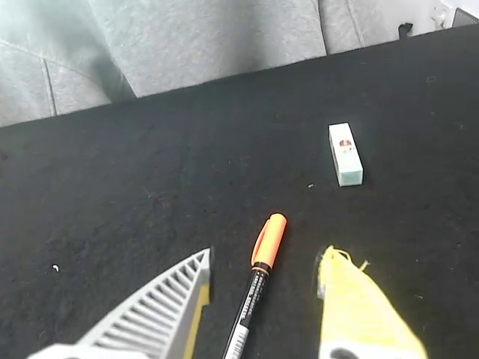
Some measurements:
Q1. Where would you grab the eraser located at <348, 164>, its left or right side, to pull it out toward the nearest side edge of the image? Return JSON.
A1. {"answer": "right"}

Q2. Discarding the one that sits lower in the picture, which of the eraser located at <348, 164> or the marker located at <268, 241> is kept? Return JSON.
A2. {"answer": "the eraser"}

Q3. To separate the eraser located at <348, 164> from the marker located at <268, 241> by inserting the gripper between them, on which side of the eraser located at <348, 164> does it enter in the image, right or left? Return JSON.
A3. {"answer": "left"}

